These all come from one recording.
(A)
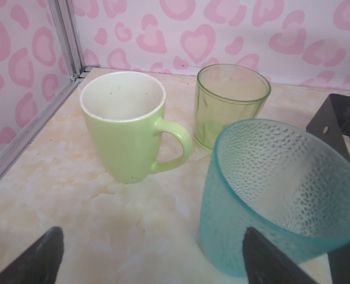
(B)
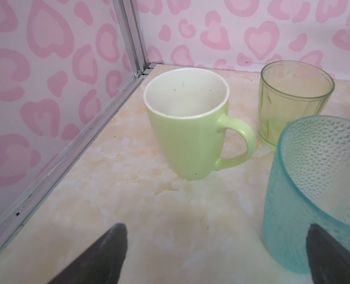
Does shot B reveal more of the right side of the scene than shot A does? no
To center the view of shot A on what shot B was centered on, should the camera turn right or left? left
